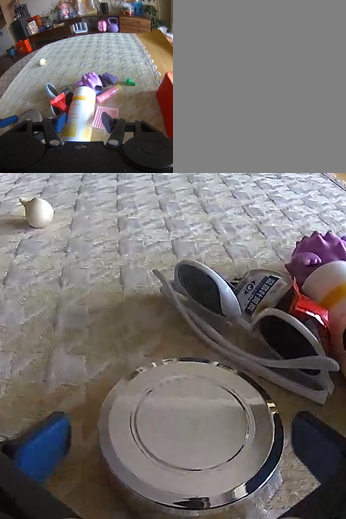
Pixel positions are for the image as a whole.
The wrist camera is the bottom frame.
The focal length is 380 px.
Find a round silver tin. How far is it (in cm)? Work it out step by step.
Position in the image: (190, 434)
Edge pixels: (107, 465), (276, 406)
Size in the image = √((276 − 107)² + (465 − 406)²) = 179 px
Real size ≈ 6.9 cm
Distance from the camera = focal length × real size / size in the image = 380 × 6.9 / 179 = 14.6 cm
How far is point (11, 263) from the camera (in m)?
0.27
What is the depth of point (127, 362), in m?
0.20
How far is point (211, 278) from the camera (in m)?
0.21
